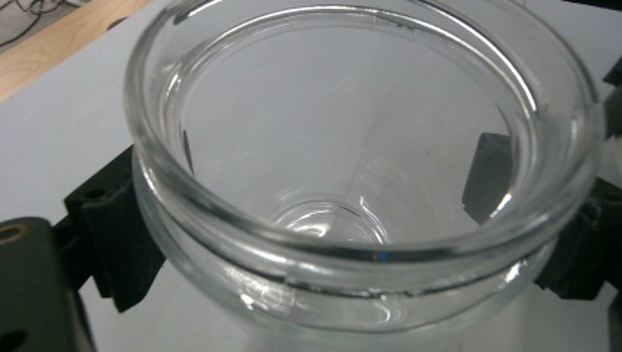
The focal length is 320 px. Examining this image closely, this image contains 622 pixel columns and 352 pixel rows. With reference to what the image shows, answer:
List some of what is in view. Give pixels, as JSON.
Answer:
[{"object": "glass jar", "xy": [367, 182]}]

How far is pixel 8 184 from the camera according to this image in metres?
0.226

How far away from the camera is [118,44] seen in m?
0.319

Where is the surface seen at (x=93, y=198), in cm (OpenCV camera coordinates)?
(-5.0, 0.5, 7.2)

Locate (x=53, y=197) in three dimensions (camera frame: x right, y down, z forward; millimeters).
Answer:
(-180, 15, 221)

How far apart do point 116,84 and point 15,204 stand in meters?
0.128

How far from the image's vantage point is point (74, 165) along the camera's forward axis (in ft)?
0.777

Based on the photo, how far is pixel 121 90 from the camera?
0.283 m

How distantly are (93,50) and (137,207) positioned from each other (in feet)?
1.058

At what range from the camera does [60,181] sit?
228 mm

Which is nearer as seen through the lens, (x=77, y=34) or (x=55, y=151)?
(x=55, y=151)

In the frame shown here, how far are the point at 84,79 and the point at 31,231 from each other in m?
0.284

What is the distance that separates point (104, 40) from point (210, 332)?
31.2 centimetres

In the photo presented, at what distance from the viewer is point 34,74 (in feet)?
0.999

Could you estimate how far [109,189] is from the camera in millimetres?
73

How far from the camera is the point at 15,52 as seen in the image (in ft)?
1.053

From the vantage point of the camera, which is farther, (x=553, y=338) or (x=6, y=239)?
(x=553, y=338)

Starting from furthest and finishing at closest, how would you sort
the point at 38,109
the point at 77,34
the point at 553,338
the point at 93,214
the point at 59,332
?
the point at 77,34 → the point at 38,109 → the point at 553,338 → the point at 93,214 → the point at 59,332
